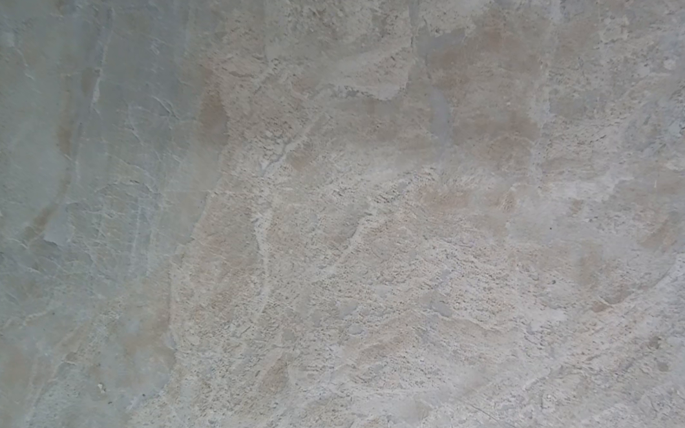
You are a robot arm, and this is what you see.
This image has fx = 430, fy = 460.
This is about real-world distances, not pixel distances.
From pixel <397, 322> to pixel <97, 13> it is 19.9 cm.
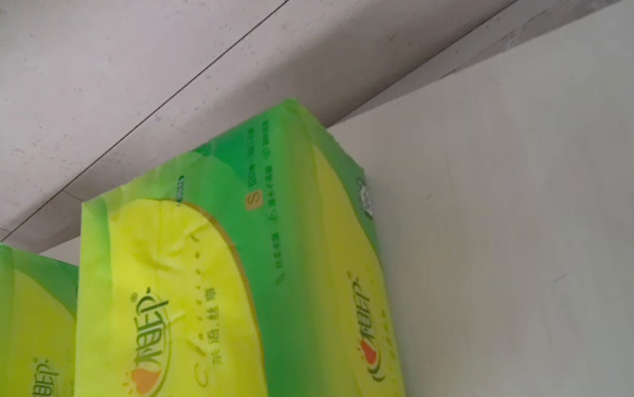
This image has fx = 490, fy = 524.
From pixel <168, 223> to pixel <63, 224> it is 23.7 cm.
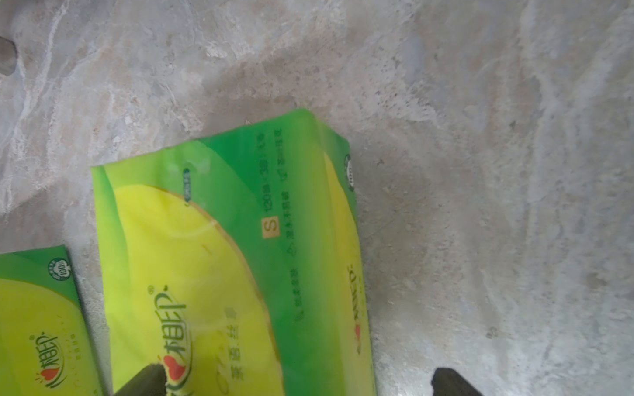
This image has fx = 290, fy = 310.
From pixel <53, 87> to pixel <531, 370> it is 33.4 cm.
